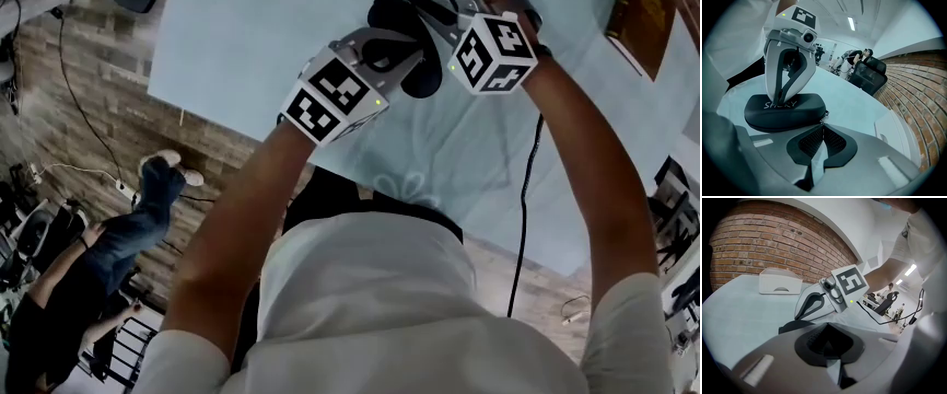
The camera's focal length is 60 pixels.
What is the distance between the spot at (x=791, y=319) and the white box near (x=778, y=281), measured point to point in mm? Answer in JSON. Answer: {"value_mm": 164}
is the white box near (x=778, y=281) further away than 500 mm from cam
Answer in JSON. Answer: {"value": false}
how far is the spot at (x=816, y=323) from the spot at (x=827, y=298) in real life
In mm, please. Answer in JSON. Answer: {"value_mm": 95}
